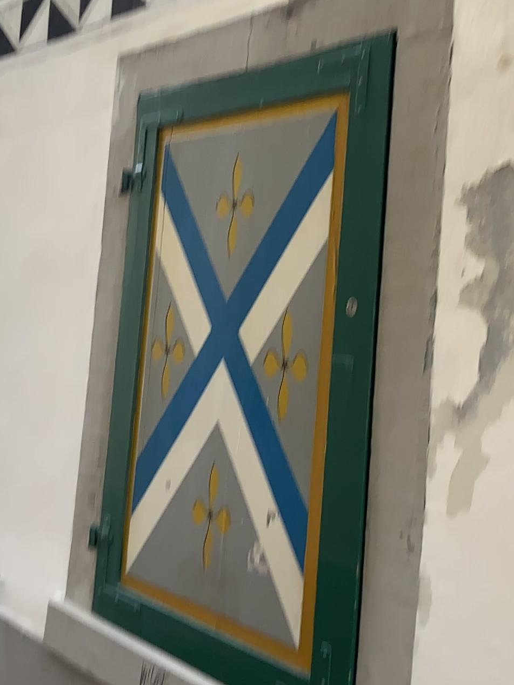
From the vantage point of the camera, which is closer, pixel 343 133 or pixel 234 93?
pixel 343 133

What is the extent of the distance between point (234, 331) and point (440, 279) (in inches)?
24.5

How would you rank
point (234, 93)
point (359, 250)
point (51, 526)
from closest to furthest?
point (359, 250) → point (234, 93) → point (51, 526)

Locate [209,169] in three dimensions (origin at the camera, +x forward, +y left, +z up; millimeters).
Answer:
(2298, 127, 465)

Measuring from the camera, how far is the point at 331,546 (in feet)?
6.20

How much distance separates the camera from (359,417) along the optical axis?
6.07ft

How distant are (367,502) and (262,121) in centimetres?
97

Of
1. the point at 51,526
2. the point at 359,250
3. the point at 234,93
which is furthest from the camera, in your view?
the point at 51,526

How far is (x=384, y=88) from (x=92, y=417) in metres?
1.34

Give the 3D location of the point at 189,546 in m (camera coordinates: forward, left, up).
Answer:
(2.22, 0.17, -0.51)

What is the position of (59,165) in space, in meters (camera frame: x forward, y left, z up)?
(2.84, 0.66, 0.59)

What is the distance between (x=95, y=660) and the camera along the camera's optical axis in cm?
240

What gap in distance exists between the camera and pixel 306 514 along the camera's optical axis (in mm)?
1942

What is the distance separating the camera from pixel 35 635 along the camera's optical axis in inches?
105

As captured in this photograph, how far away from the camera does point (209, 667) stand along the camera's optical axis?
2113 mm

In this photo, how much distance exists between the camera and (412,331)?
5.80ft

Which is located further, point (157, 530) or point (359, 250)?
point (157, 530)

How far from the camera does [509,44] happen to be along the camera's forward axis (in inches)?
64.4

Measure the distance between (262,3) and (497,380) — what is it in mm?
1170

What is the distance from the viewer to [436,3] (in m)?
1.77

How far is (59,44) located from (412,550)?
82.8 inches

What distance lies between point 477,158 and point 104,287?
4.30 feet
